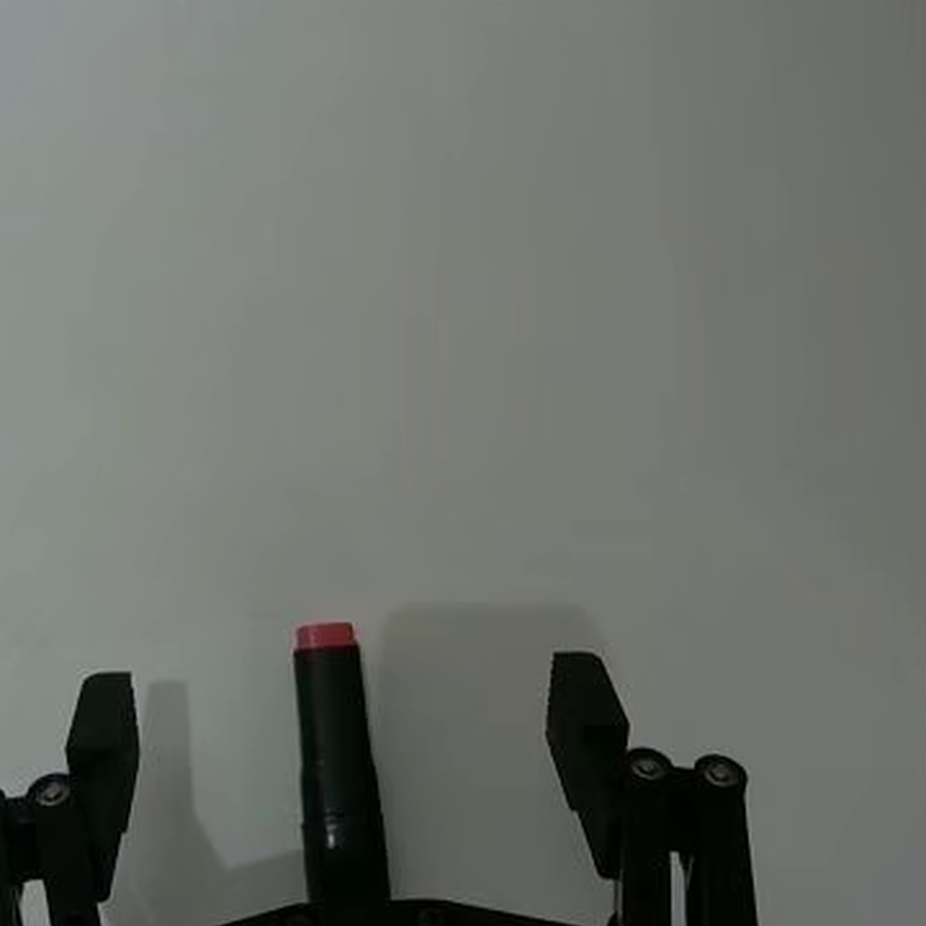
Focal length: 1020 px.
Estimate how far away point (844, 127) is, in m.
0.305
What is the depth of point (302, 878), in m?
0.221
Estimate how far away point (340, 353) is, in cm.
26.2
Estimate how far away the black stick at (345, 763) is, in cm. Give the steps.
Physical size ≈ 1.5 cm
Edge pixels: (301, 767), (373, 761)
Size in the image = √((373 − 301)² + (767 − 761)²) = 72 px
Distance from the camera = focal length × physical size ÷ size in the image = 1020 × 1.5 ÷ 72 = 21.2 cm
